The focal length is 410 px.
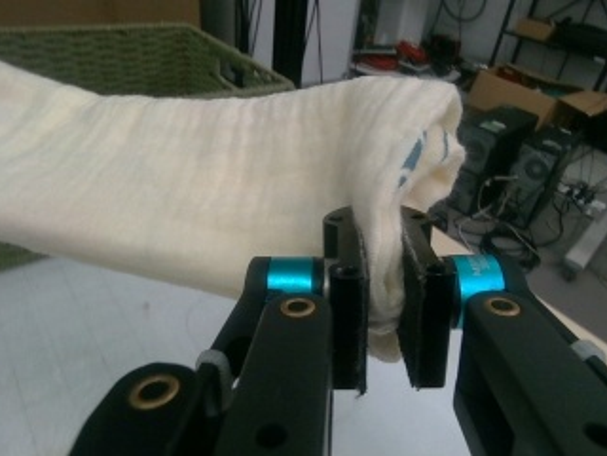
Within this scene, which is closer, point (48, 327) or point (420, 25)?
point (48, 327)

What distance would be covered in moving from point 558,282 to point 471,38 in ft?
7.949

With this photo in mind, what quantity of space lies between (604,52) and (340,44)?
1.520 m

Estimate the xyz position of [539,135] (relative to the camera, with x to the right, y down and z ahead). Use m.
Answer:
(0.926, -0.361, 1.549)

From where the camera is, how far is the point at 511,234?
5.205 feet

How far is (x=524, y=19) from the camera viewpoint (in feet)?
8.524

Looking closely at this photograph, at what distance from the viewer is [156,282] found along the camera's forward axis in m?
0.356

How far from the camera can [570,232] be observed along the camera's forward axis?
65.41 inches

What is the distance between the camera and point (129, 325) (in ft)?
1.046

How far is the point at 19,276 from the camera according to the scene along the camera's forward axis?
34.9cm

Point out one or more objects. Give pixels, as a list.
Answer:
- cloth (177, 190)

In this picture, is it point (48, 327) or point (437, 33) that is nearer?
point (48, 327)

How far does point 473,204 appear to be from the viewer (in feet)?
5.373

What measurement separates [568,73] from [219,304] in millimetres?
3229

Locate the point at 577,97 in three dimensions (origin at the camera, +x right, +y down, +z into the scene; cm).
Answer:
(153.2, -72.7, 218.8)

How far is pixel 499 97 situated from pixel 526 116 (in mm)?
825

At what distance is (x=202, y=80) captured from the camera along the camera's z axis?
1.909 feet

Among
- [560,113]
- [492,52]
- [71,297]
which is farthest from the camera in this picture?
[492,52]
